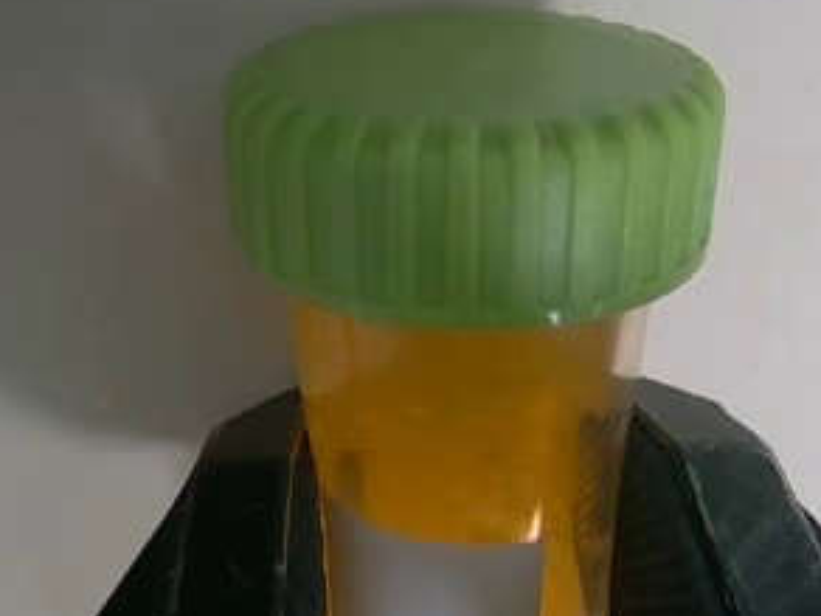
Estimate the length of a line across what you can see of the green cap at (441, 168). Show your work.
Real size: about 3.2 cm
Edge pixels: (229, 168), (715, 168)
Size in pixels = 715 - 229 = 486 px
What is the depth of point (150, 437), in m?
0.11
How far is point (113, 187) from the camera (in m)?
0.10
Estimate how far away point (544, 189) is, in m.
0.07
